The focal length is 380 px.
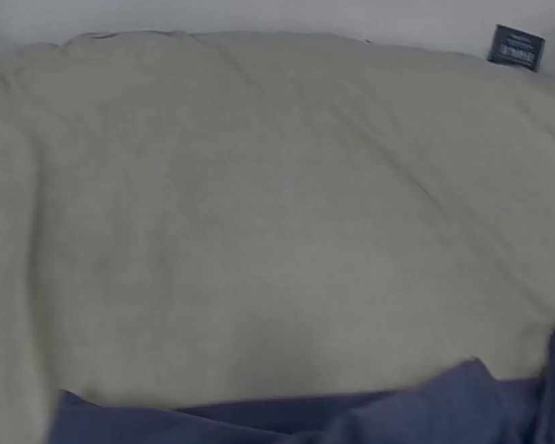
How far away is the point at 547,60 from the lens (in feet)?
3.126

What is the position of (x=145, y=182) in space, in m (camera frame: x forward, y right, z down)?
(0.314, -0.110, -0.034)

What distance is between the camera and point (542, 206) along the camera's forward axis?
0.318m

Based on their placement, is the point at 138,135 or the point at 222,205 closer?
the point at 222,205

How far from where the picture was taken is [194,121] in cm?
41.0

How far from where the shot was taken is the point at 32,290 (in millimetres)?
220

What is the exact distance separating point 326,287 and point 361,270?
0.095 feet

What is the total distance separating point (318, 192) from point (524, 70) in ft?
3.251

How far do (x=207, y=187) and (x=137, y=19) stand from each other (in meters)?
0.910

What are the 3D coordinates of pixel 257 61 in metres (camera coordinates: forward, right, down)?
(0.625, -0.039, -0.271)

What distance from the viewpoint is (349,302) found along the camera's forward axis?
8.71 inches

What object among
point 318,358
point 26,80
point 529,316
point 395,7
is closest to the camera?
point 318,358

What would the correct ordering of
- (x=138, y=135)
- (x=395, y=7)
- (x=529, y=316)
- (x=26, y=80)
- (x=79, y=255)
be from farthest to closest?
1. (x=395, y=7)
2. (x=26, y=80)
3. (x=138, y=135)
4. (x=79, y=255)
5. (x=529, y=316)

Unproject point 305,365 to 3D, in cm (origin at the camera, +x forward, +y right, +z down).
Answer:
(18.8, 1.3, 7.3)

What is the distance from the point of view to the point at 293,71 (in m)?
0.585

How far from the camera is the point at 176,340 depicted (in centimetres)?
19.7

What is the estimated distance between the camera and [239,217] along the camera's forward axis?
0.280 meters

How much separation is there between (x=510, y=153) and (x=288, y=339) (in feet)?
1.206

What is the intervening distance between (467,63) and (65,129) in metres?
0.859

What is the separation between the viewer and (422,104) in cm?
49.8

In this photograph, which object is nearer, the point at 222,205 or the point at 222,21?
the point at 222,205

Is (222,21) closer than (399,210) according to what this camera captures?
No

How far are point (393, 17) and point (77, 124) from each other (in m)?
0.874
